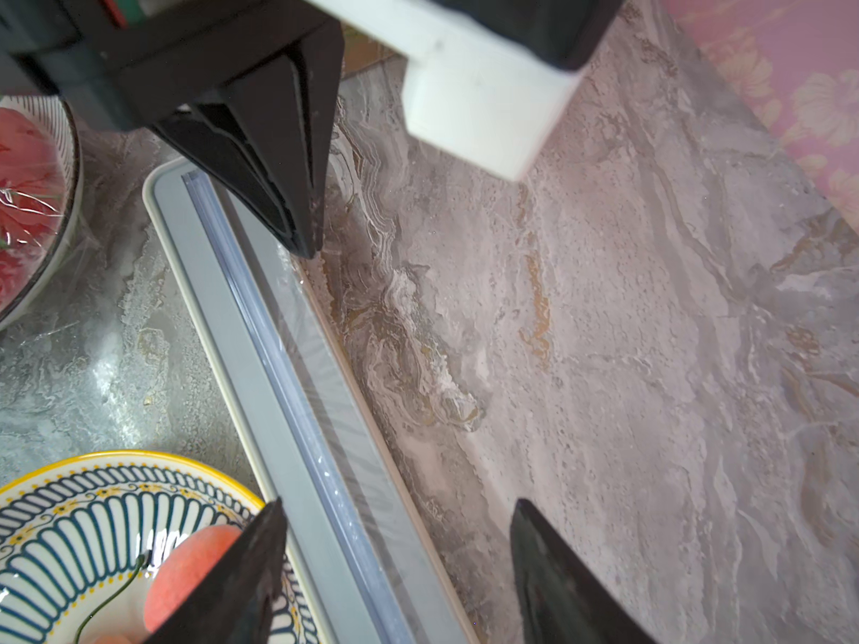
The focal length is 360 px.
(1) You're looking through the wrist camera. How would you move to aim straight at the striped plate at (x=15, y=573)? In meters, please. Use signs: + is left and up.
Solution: (0.189, -0.099)
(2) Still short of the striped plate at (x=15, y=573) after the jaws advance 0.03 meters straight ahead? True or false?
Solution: True
